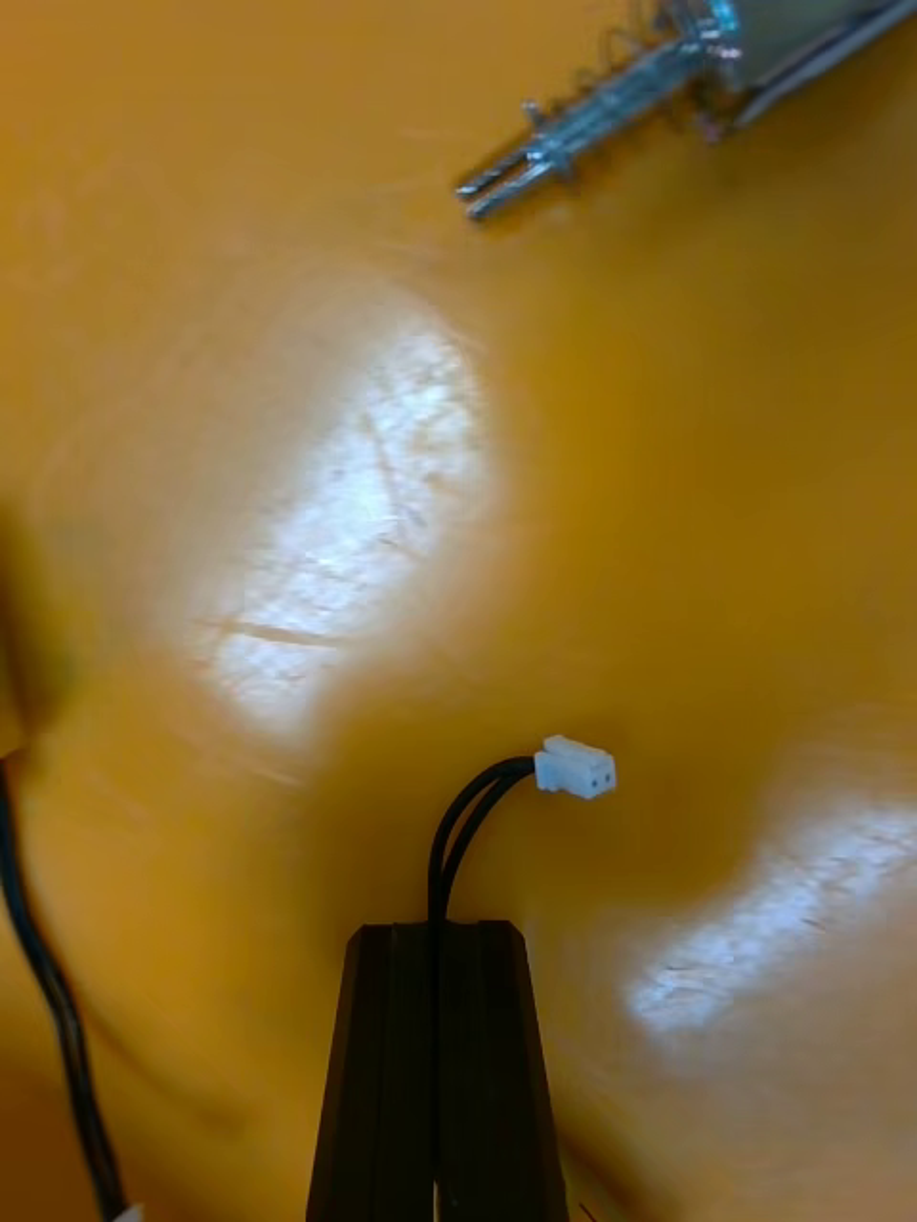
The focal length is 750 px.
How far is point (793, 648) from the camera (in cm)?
8.6
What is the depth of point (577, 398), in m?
0.082
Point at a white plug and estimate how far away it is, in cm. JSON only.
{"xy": [562, 766], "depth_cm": 9.2}
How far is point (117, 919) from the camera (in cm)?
11.2
